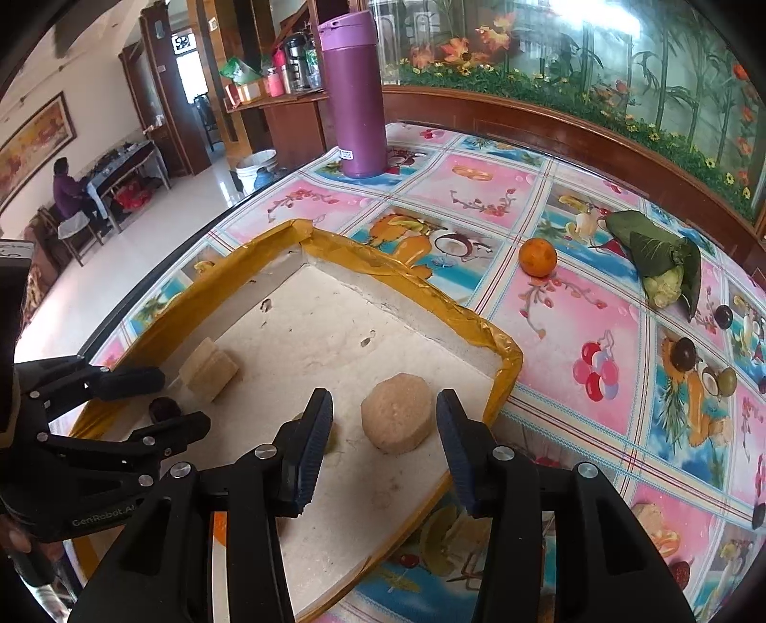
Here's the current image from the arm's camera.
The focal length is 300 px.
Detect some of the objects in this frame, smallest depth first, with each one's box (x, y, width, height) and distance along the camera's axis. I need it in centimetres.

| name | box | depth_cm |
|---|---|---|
| dark round fruit | [399, 554, 21, 15] | 11.1 |
| beige cube block | [179, 338, 59, 64] | 15.8 |
| orange fruit | [519, 238, 38, 40] | 19.9 |
| pink bottle | [266, 67, 18, 30] | 117.5 |
| white bucket | [236, 150, 41, 45] | 148.8 |

